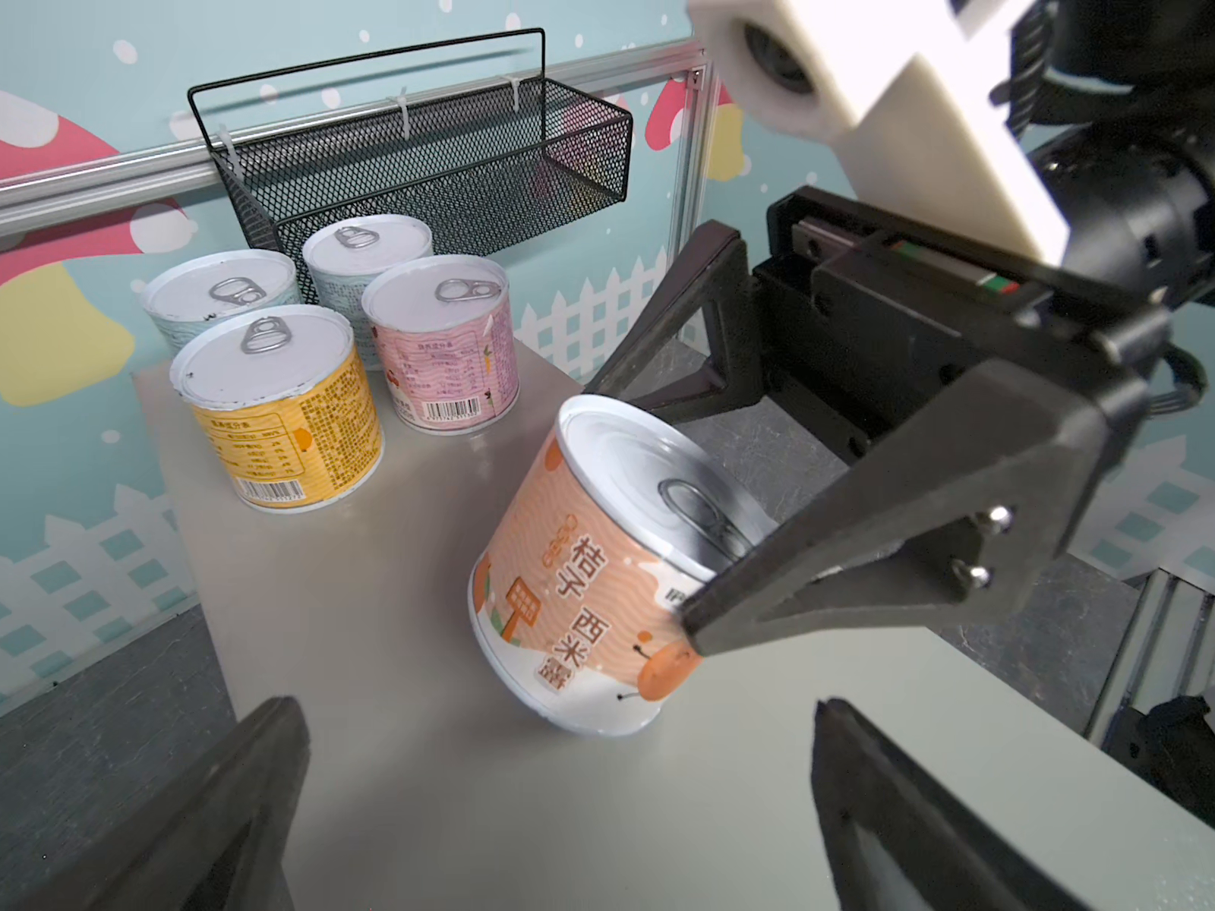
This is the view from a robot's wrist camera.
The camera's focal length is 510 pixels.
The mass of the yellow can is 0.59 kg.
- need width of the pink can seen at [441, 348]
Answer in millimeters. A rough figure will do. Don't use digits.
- Sixty-eight millimetres
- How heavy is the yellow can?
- 0.59 kg
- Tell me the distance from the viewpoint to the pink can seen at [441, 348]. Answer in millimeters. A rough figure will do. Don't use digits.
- Two hundred forty-four millimetres
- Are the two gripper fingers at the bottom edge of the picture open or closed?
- They are open, with a wide gap between them.
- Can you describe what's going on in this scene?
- A black robotic gripper on the right is tilting an orange can over a pale table, while four other cans stand together toward the back. Behind them, a black wire mesh basket hangs from a metal rail in front of a light blue wall decorated with mushrooms and a white picket fence. Two more dark gripper fingers reach in from the bottom of the view.
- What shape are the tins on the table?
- Short cylinders
